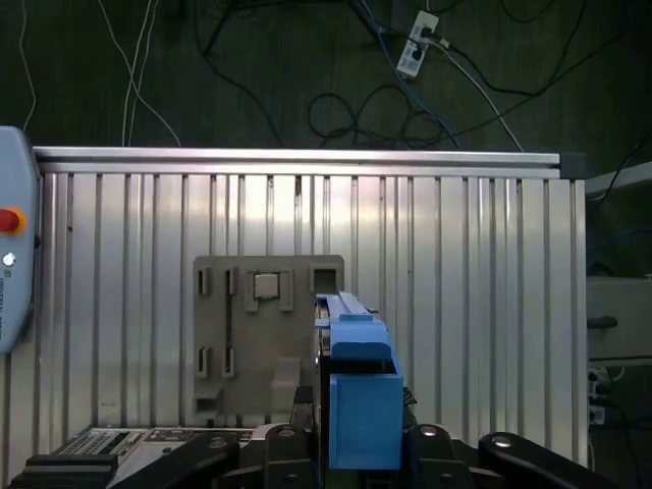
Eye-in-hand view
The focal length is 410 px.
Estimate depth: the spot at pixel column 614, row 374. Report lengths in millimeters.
Around 1406 millimeters.
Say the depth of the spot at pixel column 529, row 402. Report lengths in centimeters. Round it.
Around 57 centimeters.
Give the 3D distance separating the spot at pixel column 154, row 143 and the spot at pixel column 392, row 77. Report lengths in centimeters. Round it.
Around 87 centimeters.
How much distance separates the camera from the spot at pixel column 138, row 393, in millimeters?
Around 558 millimeters.
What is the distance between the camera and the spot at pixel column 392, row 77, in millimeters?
Around 1431 millimeters.
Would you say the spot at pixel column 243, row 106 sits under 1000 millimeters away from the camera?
No.
